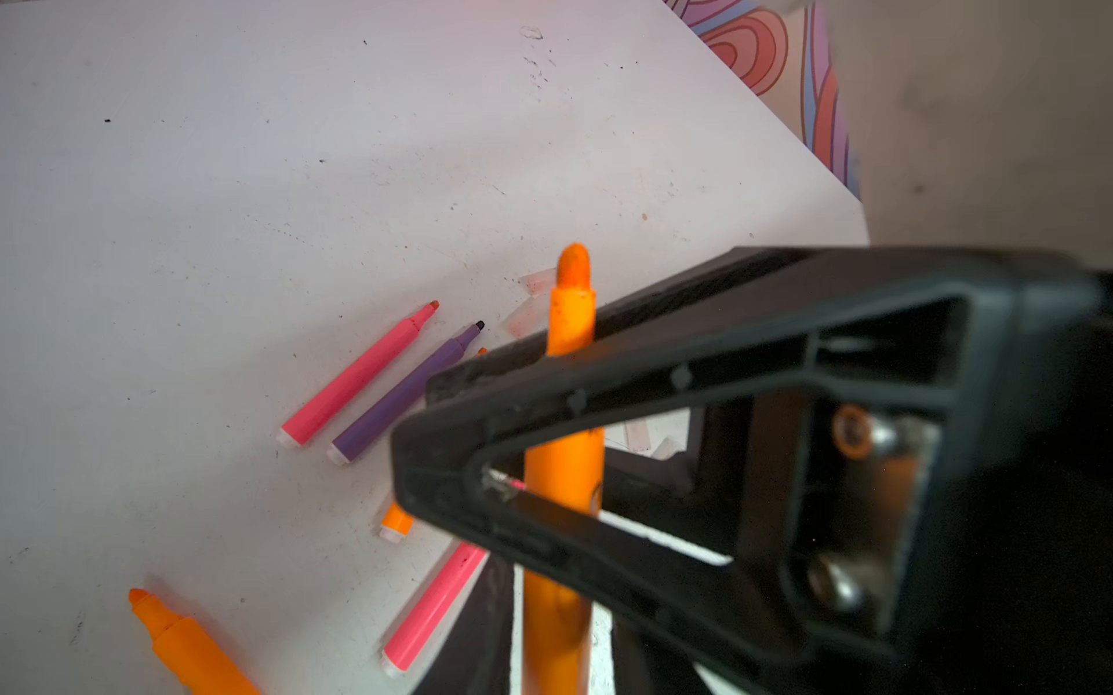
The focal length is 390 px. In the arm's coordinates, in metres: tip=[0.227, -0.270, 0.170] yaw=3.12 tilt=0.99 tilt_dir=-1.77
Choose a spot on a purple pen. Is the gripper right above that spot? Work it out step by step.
Purple pen: at (403, 397)
Spot straight below the gripper: (485, 569)
Gap right in the picture ≈ -0.060 m
Gap up in the picture ≈ 0.089 m
Picture right, in the arm's axes = (cos(yaw), sin(yaw)) = (cos(3.12), sin(3.12)) = (-1.000, 0.022)
Picture up, in the arm's axes = (-sin(yaw), cos(yaw)) = (-0.022, -1.000)
Move = gap right × picture right + gap up × picture up = -0.060 × (-1.000, 0.022) + 0.089 × (-0.022, -1.000) = (0.058, -0.090) m
New position = tip + move = (0.227, -0.270) + (0.058, -0.090) = (0.285, -0.360) m
Length of the move = √(0.058² + (-0.090)²) = 0.107 m
Lined up (within 0.02 m)? 0.107 ≥ 0.02, so no
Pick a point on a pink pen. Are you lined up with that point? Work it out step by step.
Pink pen: at (355, 375)
Spot straight below the gripper: (485, 569)
Gap right in the picture ≈ -0.090 m
Gap up in the picture ≈ 0.099 m
Picture right, in the arm's axes = (cos(yaw), sin(yaw)) = (cos(3.12), sin(3.12)) = (-1.000, 0.022)
Picture up, in the arm's axes = (-sin(yaw), cos(yaw)) = (-0.022, -1.000)
Move = gap right × picture right + gap up × picture up = -0.090 × (-1.000, 0.022) + 0.099 × (-0.022, -1.000) = (0.088, -0.101) m
New position = tip + move = (0.227, -0.270) + (0.088, -0.101) = (0.315, -0.371) m
Length of the move = √(0.088² + (-0.101)²) = 0.134 m
Lined up (within 0.02 m)? 0.134 ≥ 0.02, so no
